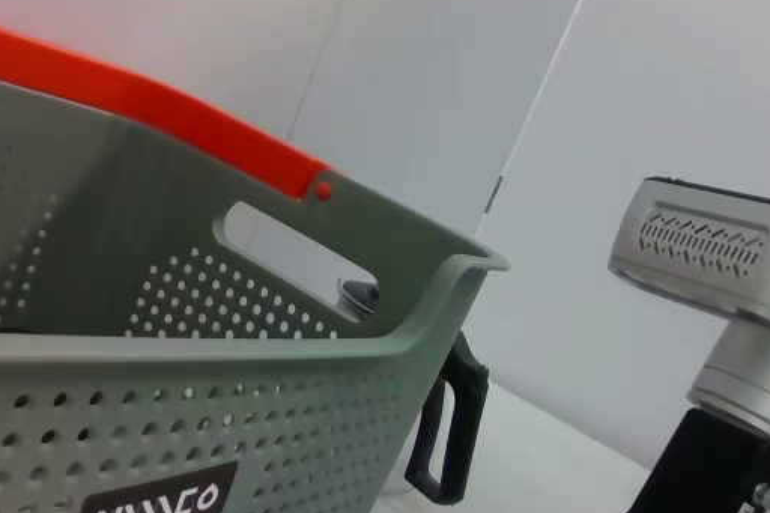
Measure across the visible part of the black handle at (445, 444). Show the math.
Real span ≈ 9.7 cm
Endpoints: (430, 500), (471, 352)
Span in pixels = sqrt((471 - 430)^2 + (500 - 352)^2) = 154 px
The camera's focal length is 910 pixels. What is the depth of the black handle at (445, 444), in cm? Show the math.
Depth = focal length * real span / span in pixels = 910 * 9.7 / 154 = 57.3 cm
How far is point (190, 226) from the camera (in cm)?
49.9
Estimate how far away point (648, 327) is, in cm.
93.1
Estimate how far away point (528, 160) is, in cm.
97.4
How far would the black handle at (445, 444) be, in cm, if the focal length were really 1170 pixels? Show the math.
Depth = focal length * real span / span in pixels = 1170 * 9.7 / 154 = 73.7 cm
